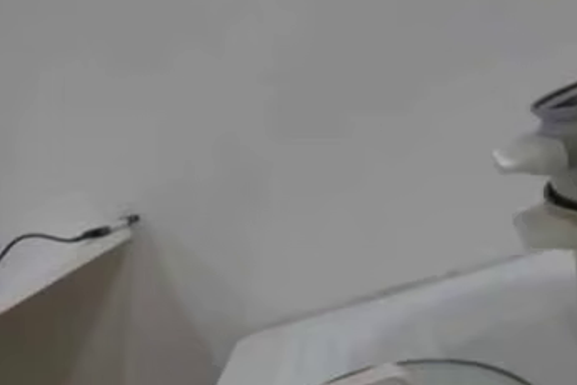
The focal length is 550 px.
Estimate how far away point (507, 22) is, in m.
0.665
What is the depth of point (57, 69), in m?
0.740
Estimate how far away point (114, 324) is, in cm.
84.3
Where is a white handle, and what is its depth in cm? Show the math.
Position in the image: (532, 155)
Opposite edges: (496, 151), (566, 157)
Span in the image = √((566 − 496)² + (157 − 151)²) = 70 px
Real span ≈ 5.1 cm
Depth = focal length × real span ÷ span in the image = 550 × 5.1 ÷ 70 = 40.1 cm
